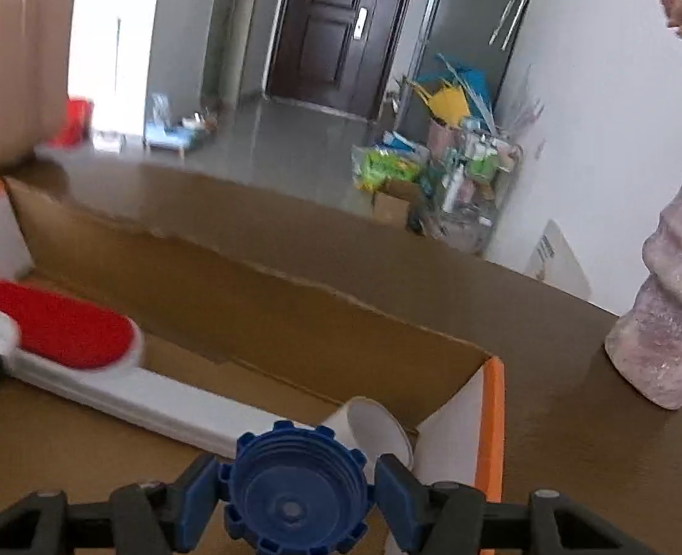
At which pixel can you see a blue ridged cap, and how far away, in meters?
[297,503], 0.126 meters

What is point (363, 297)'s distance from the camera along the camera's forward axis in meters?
0.355

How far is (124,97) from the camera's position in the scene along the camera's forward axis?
2.437m

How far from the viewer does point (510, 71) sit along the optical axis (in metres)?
2.368

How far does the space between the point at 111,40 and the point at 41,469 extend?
2845mm

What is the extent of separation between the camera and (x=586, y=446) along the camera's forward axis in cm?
27.7

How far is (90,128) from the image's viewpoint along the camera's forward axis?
8.251 ft

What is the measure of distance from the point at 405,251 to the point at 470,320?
10.3 centimetres

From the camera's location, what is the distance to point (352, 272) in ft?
1.251

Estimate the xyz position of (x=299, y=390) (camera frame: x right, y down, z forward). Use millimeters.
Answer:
(-23, 63, 250)

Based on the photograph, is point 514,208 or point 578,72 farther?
point 514,208

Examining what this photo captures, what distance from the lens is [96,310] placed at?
0.225 meters

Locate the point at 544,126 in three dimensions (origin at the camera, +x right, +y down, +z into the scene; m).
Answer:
(0.784, -0.605, 1.596)

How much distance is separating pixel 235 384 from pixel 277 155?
2933 mm

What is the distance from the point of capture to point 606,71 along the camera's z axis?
1.111 meters

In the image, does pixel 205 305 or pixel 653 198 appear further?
pixel 653 198

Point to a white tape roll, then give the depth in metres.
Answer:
(377, 423), 0.206 metres

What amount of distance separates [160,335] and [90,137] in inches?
113.25

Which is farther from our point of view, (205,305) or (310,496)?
(205,305)
